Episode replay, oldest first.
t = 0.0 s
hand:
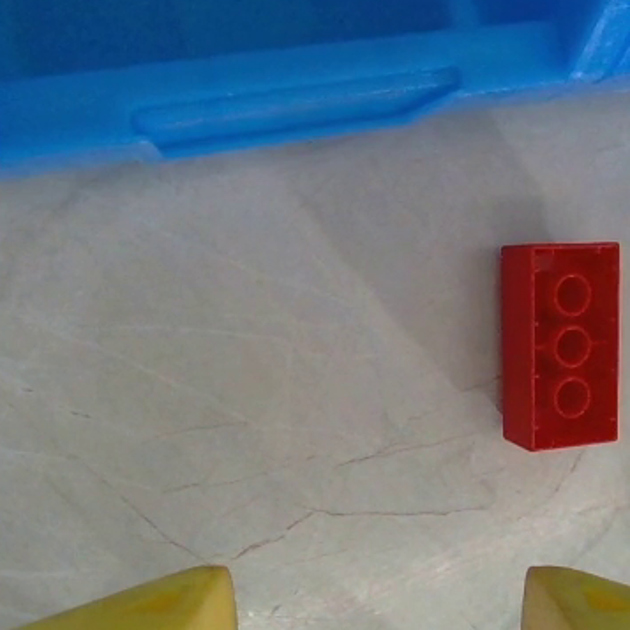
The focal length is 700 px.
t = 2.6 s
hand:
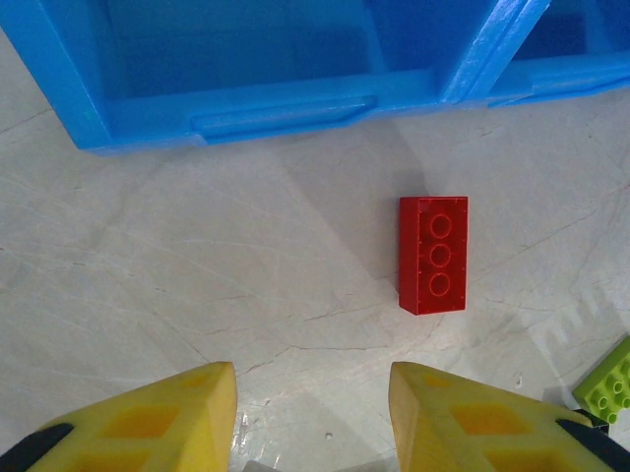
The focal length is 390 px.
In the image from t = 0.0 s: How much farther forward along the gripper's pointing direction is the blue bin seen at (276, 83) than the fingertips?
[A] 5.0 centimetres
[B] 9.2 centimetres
[B]
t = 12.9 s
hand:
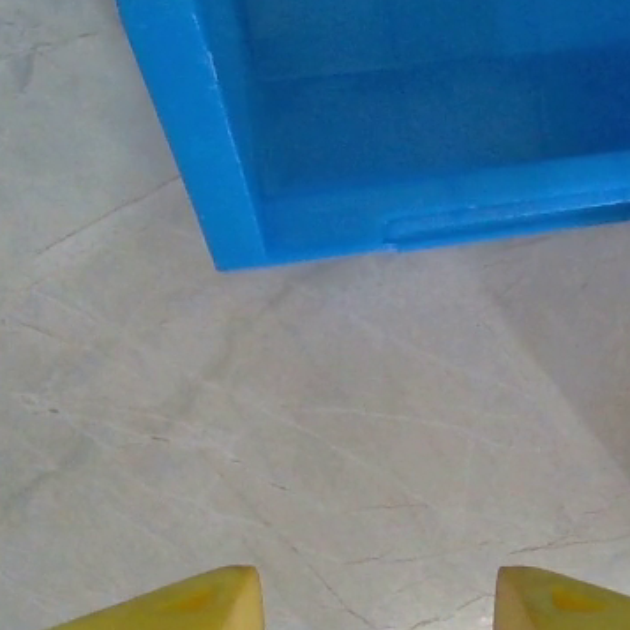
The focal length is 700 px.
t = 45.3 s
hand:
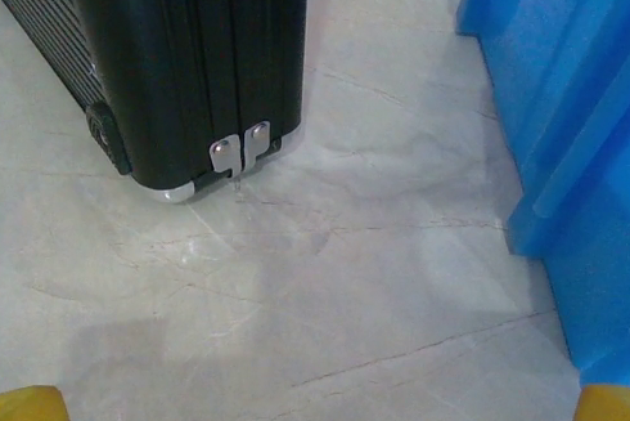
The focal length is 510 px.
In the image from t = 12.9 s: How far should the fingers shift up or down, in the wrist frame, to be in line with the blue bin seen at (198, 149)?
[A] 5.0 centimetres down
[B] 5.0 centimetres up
[B]
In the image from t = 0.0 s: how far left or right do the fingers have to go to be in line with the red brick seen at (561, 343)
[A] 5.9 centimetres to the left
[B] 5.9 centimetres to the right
[B]
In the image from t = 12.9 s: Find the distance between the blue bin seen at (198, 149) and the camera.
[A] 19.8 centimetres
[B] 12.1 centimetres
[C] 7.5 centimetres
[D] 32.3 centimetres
[B]
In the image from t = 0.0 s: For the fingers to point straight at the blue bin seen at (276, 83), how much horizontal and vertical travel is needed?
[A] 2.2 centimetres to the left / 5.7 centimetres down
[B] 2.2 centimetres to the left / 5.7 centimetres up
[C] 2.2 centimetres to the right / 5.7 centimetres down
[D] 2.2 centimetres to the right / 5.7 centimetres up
[B]
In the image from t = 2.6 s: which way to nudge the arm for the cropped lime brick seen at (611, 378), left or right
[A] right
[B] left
[A]
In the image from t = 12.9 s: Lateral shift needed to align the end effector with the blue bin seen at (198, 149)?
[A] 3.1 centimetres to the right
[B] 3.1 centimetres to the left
[B]
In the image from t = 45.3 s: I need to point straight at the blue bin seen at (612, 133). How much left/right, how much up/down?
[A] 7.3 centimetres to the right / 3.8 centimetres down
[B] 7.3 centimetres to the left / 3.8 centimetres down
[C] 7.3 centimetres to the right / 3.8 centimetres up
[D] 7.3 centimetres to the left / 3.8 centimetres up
[C]
